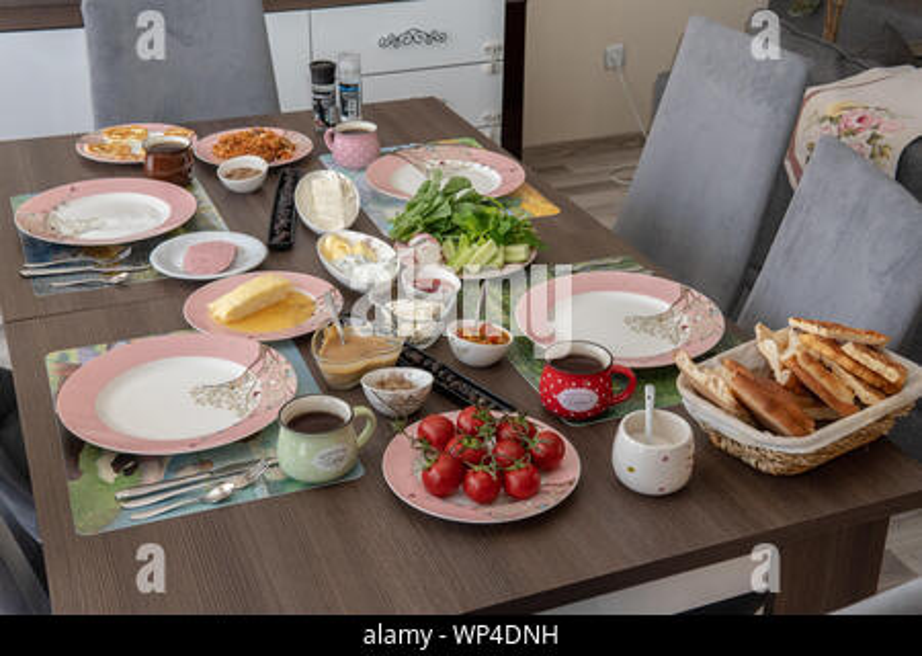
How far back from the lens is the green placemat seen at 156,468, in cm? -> That's 176.4 cm.
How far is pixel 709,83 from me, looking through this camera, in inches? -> Maybe 102.3 in.
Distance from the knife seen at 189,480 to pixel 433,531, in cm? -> Roughly 27.6 cm in a straight line.
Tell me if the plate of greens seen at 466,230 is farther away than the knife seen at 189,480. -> yes
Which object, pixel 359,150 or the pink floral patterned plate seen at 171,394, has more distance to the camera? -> Pixel 359,150 sits farther back.
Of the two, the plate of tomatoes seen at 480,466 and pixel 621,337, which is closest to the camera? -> It's the plate of tomatoes seen at 480,466.
